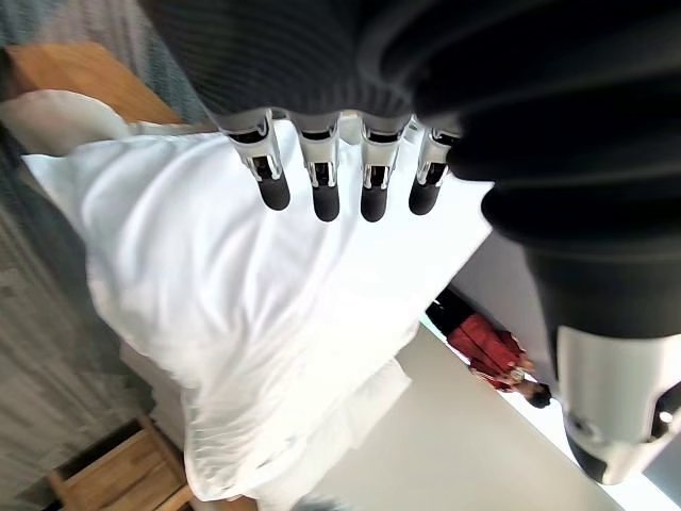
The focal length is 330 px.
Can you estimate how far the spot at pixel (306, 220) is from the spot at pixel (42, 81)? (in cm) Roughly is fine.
36

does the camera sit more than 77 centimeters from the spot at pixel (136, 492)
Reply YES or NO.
YES

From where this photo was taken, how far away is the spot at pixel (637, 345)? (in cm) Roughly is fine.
6

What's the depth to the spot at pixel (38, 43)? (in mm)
435

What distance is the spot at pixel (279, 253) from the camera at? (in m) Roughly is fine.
0.36

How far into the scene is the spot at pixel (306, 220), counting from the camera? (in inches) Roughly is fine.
15

